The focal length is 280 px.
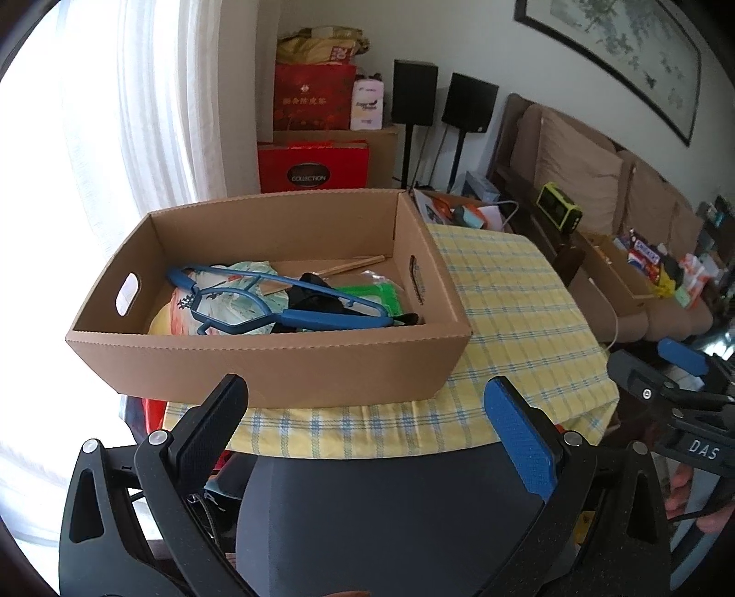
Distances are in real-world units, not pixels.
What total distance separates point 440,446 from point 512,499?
0.10 m

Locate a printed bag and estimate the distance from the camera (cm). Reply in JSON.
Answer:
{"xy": [239, 306], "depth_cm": 33.0}

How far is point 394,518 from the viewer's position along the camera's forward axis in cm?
19.2

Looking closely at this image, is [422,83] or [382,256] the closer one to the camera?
[382,256]

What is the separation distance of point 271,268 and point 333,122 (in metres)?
0.57

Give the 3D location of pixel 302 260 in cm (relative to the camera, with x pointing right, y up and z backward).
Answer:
(-9.2, 5.3, -41.7)

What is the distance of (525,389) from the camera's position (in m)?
0.29

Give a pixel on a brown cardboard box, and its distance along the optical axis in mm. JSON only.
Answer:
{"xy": [271, 363], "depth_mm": 197}

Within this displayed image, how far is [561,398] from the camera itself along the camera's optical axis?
27.4cm

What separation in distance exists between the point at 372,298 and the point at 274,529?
28.5 centimetres

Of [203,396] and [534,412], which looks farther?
[203,396]

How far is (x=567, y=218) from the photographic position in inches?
23.96

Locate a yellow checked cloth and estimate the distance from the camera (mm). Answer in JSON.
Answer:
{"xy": [515, 322], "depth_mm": 364}

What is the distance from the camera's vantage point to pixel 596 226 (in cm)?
88.9

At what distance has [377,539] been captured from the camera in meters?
0.18

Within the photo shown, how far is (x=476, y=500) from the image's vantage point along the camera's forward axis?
0.20 m

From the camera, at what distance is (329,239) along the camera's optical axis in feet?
1.31

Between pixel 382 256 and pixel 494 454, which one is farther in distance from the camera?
pixel 382 256

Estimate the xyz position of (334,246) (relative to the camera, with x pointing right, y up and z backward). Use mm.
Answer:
(-43, 72, -409)

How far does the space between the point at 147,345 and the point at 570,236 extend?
0.91m

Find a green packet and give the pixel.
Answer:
[372, 294]
